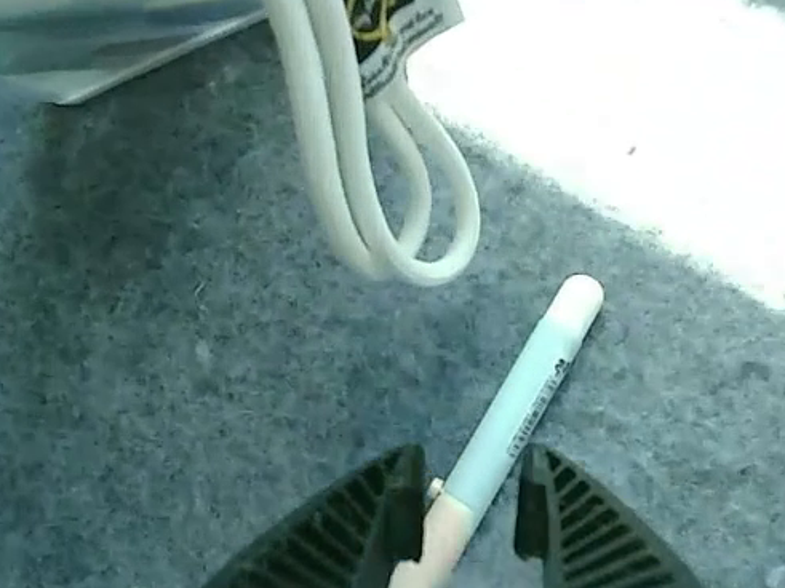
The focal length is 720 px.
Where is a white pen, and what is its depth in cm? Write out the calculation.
Pixel: (466, 496)
Opposite edges: (447, 478), (490, 502)
Span in pixels = √((490 − 447)² + (502 − 478)²) = 49 px
True span ≈ 1.2 cm
Distance = focal length × true span ÷ span in pixels = 720 × 1.2 ÷ 49 = 17.6 cm
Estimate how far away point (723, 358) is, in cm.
17.4
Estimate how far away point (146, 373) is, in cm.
21.5
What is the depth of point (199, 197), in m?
0.225
